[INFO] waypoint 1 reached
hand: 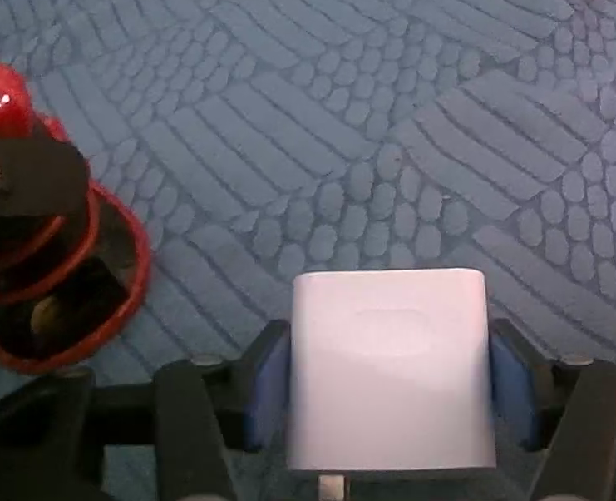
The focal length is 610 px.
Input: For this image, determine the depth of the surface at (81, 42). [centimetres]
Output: 28.2 centimeters.
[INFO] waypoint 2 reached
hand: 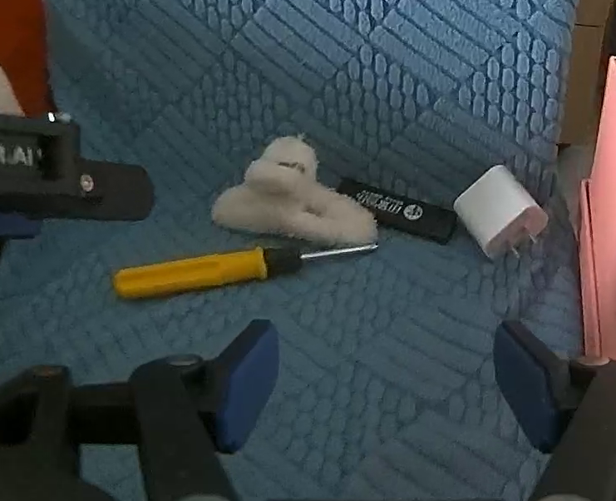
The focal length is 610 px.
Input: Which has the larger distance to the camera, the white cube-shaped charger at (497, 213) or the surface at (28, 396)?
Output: The white cube-shaped charger at (497, 213).
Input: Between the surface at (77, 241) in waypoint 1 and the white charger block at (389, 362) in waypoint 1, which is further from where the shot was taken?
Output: The surface at (77, 241) in waypoint 1.
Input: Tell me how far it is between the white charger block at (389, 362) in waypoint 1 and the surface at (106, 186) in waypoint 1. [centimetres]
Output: 15.6 centimeters.
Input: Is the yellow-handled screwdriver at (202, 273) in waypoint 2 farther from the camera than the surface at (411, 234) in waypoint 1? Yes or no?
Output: Yes.
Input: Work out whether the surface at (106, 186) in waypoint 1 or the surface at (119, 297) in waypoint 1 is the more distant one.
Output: The surface at (106, 186) in waypoint 1.
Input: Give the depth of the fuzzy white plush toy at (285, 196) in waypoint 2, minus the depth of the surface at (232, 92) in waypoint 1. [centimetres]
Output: 12.4 centimeters.
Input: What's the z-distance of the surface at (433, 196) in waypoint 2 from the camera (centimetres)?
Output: 40.5 centimeters.
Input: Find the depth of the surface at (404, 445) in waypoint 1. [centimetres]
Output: 11.7 centimeters.
